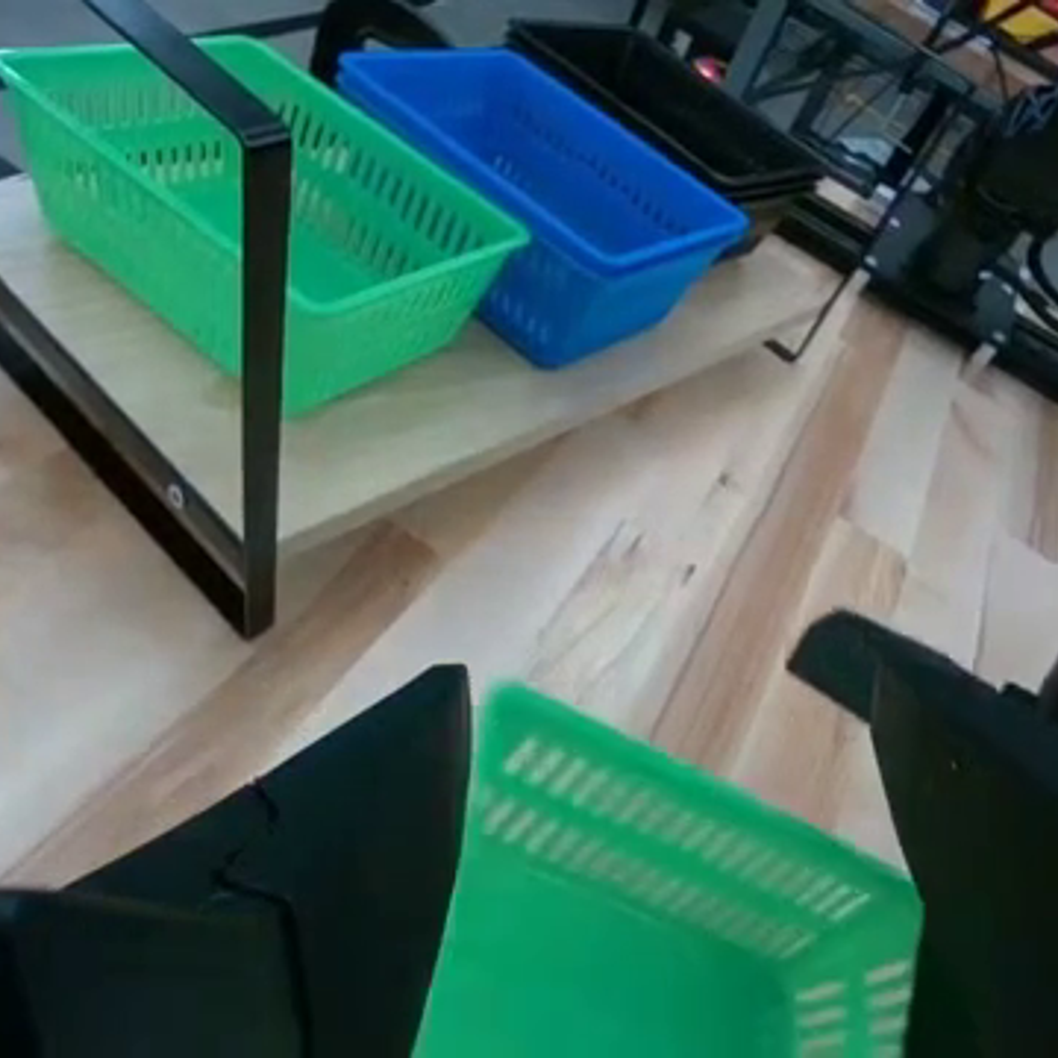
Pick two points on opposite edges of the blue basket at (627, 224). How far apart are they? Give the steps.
Actual size: about 16.7 cm
Edges: (341, 76), (669, 310)
Size in the image = sqrt((669 - 341)^2 + (310 - 76)^2) = 403 px
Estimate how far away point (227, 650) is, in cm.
30.6
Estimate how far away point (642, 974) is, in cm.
28.4
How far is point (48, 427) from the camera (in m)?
0.339
